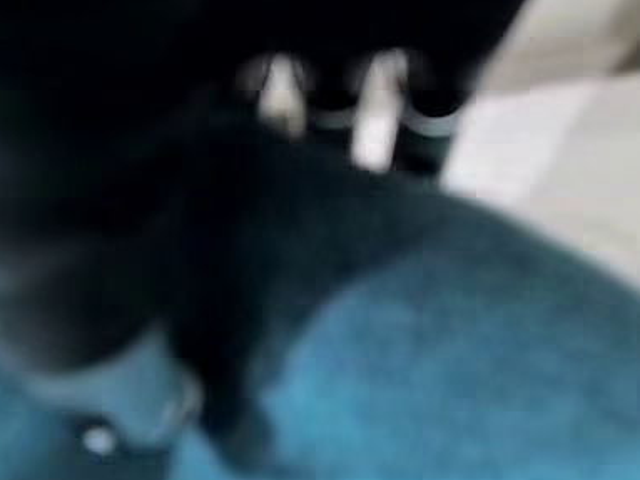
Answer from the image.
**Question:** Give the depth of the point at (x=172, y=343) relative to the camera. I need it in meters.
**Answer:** Relative to the camera, the point at (x=172, y=343) sits at a depth of 0.100 m.

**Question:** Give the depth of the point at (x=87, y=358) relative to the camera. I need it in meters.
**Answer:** Relative to the camera, the point at (x=87, y=358) sits at a depth of 0.075 m.

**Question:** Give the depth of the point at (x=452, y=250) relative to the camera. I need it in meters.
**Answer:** Relative to the camera, the point at (x=452, y=250) sits at a depth of 0.112 m.

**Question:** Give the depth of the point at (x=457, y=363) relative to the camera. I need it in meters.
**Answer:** Relative to the camera, the point at (x=457, y=363) sits at a depth of 0.103 m.

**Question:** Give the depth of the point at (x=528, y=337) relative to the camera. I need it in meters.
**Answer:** Relative to the camera, the point at (x=528, y=337) sits at a depth of 0.105 m.

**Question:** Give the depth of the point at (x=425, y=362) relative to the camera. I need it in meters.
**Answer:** Relative to the camera, the point at (x=425, y=362) sits at a depth of 0.103 m.

